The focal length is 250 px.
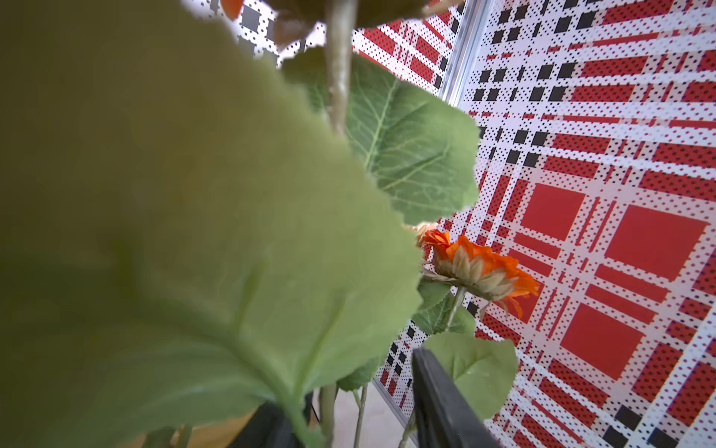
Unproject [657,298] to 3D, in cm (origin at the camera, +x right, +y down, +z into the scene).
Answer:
(37.1, 9.1, 31.4)

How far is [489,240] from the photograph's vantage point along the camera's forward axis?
481 millimetres

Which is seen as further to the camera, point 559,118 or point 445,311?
point 559,118

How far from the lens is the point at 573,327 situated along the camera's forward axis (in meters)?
0.375

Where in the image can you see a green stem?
[327,407]

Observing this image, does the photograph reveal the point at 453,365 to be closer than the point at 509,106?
Yes

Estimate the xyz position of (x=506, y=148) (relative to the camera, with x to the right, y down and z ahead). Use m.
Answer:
(0.269, -0.126, 0.467)

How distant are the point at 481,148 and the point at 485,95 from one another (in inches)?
4.02

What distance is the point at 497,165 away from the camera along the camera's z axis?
479 millimetres

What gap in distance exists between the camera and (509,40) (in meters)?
0.477

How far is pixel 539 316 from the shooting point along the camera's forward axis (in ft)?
1.344

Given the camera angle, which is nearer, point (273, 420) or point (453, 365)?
point (273, 420)

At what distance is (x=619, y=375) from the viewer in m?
0.335

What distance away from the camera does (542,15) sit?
1.434 ft

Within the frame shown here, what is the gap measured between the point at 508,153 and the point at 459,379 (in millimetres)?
409

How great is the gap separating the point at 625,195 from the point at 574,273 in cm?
11.9

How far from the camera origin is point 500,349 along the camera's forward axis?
0.572ft

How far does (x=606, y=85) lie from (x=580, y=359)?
0.377 metres
